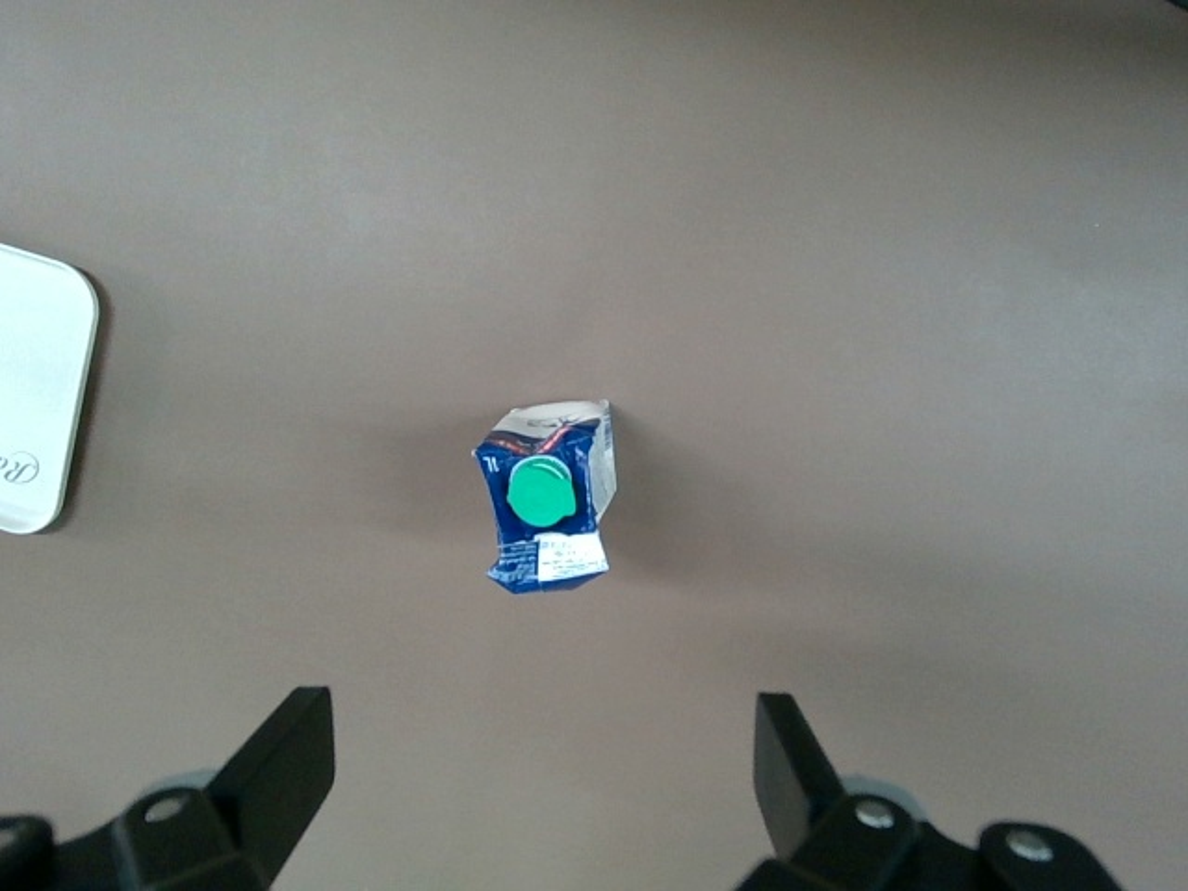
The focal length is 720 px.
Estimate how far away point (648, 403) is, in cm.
53.5
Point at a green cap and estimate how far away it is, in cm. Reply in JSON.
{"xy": [542, 500], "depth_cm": 34.7}
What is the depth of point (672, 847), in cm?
58.8
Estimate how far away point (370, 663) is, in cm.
57.9
